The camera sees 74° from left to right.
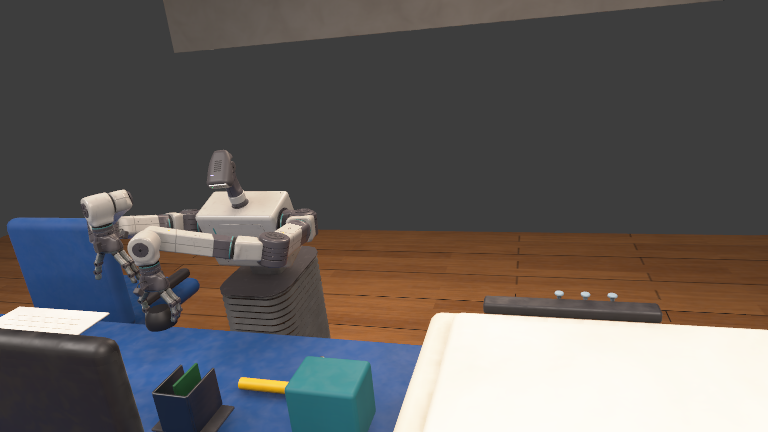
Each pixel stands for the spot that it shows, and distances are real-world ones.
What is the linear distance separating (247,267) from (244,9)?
6.030m

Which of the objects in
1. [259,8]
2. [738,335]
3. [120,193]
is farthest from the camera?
[259,8]

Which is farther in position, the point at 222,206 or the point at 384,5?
the point at 384,5

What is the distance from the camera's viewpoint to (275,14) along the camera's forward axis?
7192 mm

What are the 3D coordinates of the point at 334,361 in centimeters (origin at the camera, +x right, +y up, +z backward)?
(-12.5, -36.7, -129.6)

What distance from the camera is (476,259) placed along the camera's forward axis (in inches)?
158.69

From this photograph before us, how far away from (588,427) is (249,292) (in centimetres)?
152.0

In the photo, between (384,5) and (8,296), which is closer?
(8,296)

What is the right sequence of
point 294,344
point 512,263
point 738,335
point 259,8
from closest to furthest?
point 738,335
point 294,344
point 512,263
point 259,8

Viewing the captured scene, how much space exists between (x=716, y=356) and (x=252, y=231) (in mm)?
1551

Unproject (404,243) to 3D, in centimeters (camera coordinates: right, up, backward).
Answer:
(17.8, -23.9, -447.0)

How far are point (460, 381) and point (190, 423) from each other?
28.16 inches

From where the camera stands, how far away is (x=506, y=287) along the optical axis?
11.673 ft

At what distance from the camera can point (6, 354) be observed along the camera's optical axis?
0.701m

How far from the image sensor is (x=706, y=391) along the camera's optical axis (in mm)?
936

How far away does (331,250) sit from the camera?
14.659 ft

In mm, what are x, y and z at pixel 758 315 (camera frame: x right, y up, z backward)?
(2164, -575, -2972)

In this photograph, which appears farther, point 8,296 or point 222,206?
point 8,296

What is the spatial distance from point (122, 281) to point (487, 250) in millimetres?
2734

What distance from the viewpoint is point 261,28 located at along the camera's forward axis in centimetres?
731.3

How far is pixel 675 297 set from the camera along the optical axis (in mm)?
3238

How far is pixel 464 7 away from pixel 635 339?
6175mm

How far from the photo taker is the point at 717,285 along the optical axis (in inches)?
131.13
